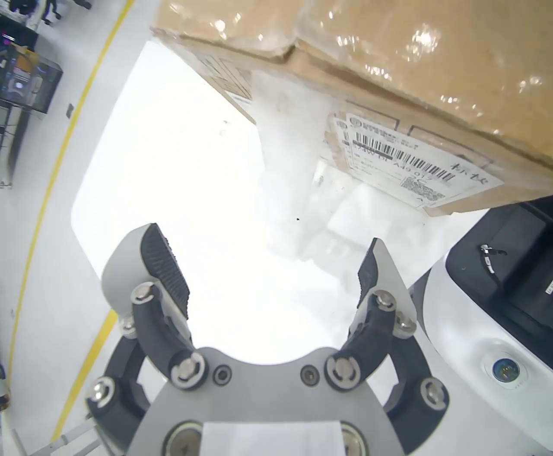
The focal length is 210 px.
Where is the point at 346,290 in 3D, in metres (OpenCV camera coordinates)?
(0.091, 0.070, 0.240)

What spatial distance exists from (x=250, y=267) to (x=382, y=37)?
257 millimetres

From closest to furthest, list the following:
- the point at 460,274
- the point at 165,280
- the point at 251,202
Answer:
the point at 165,280
the point at 251,202
the point at 460,274

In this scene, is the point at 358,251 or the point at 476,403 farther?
the point at 476,403

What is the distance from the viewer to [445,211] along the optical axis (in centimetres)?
16.4

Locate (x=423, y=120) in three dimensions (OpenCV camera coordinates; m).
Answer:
(0.059, -0.042, 0.075)

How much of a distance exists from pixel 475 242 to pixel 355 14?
60.4 cm

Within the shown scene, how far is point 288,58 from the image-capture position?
9.4cm

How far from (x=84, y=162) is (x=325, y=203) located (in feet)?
6.58

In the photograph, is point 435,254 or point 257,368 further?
point 435,254

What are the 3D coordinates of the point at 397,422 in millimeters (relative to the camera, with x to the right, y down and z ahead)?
(40, 59, 58)

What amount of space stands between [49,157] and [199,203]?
8.096 feet

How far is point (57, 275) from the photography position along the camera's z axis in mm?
1666

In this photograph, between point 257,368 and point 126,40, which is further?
point 126,40

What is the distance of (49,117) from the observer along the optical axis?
70.08 inches

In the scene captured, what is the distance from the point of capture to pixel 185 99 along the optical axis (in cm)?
32.7

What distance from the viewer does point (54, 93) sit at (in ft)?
5.80

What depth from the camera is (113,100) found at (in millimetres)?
1377

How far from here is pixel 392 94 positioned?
0.255 feet

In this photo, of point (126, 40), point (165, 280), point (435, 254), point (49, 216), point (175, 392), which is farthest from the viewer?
point (49, 216)

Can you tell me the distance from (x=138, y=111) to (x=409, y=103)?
456mm

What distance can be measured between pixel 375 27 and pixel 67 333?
2491 millimetres

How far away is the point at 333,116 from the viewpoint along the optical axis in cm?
11.6
